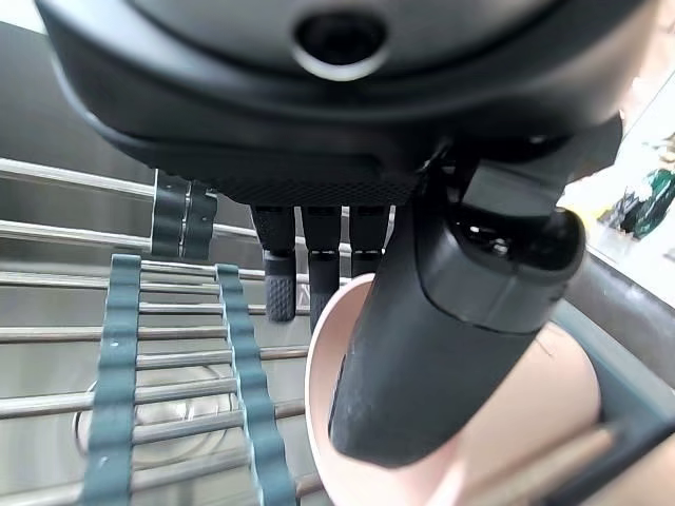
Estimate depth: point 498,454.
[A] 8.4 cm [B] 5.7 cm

[A] 8.4 cm

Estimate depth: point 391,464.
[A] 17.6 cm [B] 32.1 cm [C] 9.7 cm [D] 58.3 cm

[C] 9.7 cm

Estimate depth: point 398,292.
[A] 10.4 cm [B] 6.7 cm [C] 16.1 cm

[B] 6.7 cm

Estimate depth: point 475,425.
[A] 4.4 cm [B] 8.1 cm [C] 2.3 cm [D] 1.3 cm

[B] 8.1 cm

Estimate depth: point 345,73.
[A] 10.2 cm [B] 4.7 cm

[B] 4.7 cm

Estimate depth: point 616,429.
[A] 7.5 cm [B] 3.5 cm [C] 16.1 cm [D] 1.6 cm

[A] 7.5 cm

